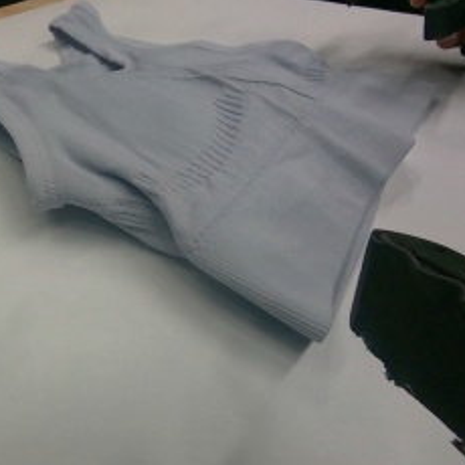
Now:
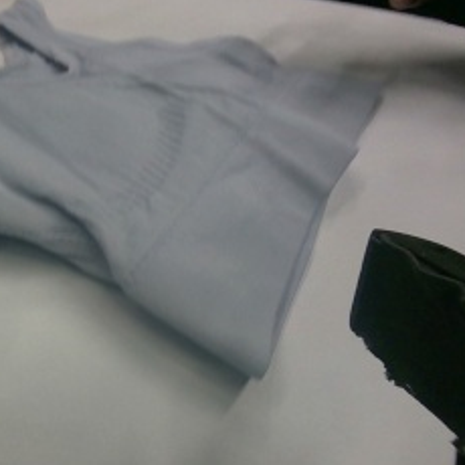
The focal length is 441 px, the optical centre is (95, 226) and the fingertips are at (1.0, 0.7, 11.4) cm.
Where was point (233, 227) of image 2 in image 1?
[291, 207]
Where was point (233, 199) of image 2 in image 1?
[290, 181]
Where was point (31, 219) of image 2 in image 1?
[98, 191]
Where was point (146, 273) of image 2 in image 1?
[209, 241]
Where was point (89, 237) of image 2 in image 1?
[154, 208]
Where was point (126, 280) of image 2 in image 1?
[189, 246]
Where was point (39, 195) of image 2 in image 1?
[106, 170]
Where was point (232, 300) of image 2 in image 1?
[292, 271]
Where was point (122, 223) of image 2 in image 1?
[185, 197]
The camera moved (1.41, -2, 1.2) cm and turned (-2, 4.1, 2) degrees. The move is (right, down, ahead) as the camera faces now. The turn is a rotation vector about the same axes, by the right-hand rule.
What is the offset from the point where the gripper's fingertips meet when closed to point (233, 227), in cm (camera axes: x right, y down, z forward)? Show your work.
Same point in image 1: (291, 207)
Lens distortion: small
Corrected for the turn = (291, 207) rotated by (2, -4.1, -2) degrees = (254, 186)
Parallax in y = 186 − 227 = -41 px
Pixels from centre = 186 − 226 = -40 px
Depth = (focal length × move down − pixels from centre × move ahead) / parallax = (441 × (-2) − (-40) × 1.2) / (-41) = (-882 − (-48)) / (-41) = -834 / (-41) = 20.3 cm
Right of the camera = (x − centre x) × depth / focal length = (233 − 95) × 20.3 / 441 = 6.4 cm
Down from the camera = (y − centre y) × depth / focal length = (227 − 226) × 20.3 / 441 = 0.0 cm
Offset = (right, down, depth) − fingertips = (6.4, 0.0, 20.3) − (1.0, 0.7, 11.4) = (5.4, -0.7, 8.9) cm
Between the fingers? no
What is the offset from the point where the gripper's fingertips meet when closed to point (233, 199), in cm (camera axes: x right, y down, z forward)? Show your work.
Same point in image 1: (290, 181)
Lens distortion: small
Corrected for the turn = (290, 181) rotated by (2, -4.1, -2) degrees = (252, 161)
Parallax in y = 161 − 199 = -38 px
Pixels from centre = 161 − 226 = -65 px
Depth = (focal length × move down − pixels from centre × move ahead) / parallax = (441 × (-2) − (-65) × 1.2) / (-38) = (-882 − (-78)) / (-38) = -804 / (-38) = 21.2 cm
Right of the camera = (x − centre x) × depth / focal length = (233 − 95) × 21.2 / 441 = 6.6 cm
Down from the camera = (y − centre y) × depth / focal length = (199 − 226) × 21.2 / 441 = -1.3 cm
Offset = (right, down, depth) − fingertips = (6.6, -1.3, 21.2) − (1.0, 0.7, 11.4) = (5.6, -2.0, 9.8) cm
Between the fingers? no
